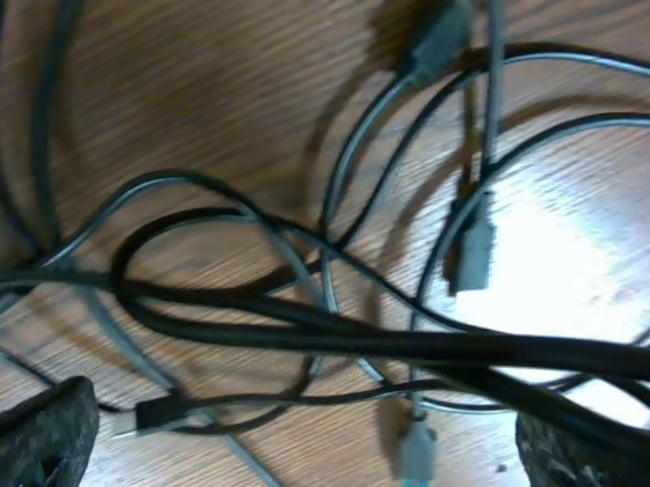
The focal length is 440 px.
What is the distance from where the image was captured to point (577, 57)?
0.13 meters

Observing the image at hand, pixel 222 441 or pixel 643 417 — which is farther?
pixel 643 417

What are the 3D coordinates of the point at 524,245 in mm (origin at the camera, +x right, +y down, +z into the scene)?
(69, 1, 154)

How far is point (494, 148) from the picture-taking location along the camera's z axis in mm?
139

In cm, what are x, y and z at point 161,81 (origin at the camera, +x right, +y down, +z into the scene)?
(-4.5, -4.5, 11.9)

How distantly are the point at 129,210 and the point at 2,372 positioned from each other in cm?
7.4

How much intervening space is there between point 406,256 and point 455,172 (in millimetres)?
31

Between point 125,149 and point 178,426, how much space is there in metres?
0.09

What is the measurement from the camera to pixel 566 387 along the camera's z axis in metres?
0.18

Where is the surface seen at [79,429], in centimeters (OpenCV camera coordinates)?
(-4.9, 3.7, 8.6)

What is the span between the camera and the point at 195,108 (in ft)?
0.40

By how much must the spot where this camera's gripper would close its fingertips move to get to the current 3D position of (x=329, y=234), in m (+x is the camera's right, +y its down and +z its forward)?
(0.005, -0.037, 0.046)

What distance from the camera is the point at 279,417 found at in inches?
6.45

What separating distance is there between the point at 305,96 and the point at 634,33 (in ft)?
0.33

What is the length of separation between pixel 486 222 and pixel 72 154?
4.96 inches

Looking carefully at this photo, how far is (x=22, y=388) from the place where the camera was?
14.6 centimetres

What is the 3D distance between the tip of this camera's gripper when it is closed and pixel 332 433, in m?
0.09

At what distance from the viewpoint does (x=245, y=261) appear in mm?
141

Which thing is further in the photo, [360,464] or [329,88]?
[360,464]

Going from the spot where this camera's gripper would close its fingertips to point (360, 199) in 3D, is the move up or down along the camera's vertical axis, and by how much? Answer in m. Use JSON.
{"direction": "up", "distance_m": 0.048}

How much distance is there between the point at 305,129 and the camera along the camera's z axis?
129mm

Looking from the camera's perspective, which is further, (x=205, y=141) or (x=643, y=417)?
(x=643, y=417)

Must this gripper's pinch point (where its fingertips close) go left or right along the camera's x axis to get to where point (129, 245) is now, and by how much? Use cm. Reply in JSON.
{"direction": "left", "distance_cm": 5.6}

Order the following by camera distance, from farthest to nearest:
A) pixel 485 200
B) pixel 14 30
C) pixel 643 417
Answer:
1. pixel 643 417
2. pixel 485 200
3. pixel 14 30

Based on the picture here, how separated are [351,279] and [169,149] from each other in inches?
2.78

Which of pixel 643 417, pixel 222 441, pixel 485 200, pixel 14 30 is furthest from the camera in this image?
pixel 643 417

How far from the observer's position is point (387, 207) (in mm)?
142
